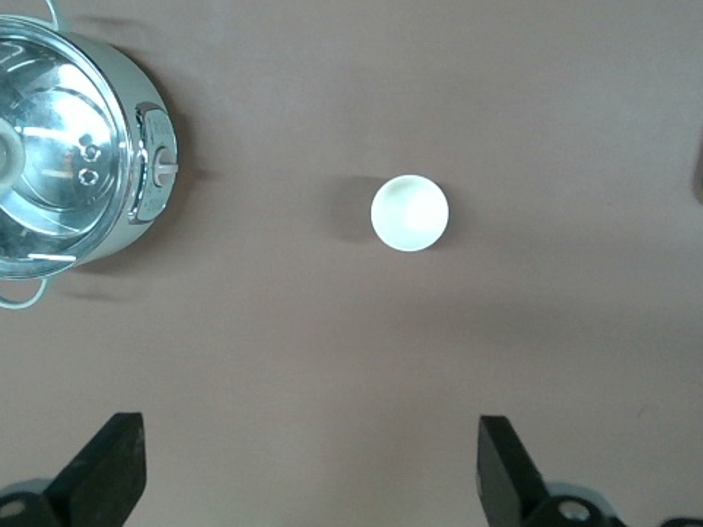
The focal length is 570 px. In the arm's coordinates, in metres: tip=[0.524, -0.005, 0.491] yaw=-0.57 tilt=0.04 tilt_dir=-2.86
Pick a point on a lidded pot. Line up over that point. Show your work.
Lidded pot: at (19, 167)
Spot straight below the gripper: (350, 234)
Gap right in the image ≈ -0.285 m
Gap up in the image ≈ 0.085 m
Image right, in the arm's axes = (cos(yaw), sin(yaw)) = (cos(-0.57), sin(-0.57)) = (0.842, -0.540)
Image up, in the arm's axes = (-sin(yaw), cos(yaw)) = (0.540, 0.842)
Move = gap right * image right + gap up * image up = -0.285 * (0.842, -0.540) + 0.085 * (0.540, 0.842) = (-0.194, 0.225) m
Target = tip + move = (0.524, -0.005) + (-0.194, 0.225) = (0.330, 0.220) m
Distance to move = sqrt((-0.194)^2 + 0.225^2) = 0.297 m
Lined up before moving (within 0.02 m)? 0.297 >= 0.02, so no
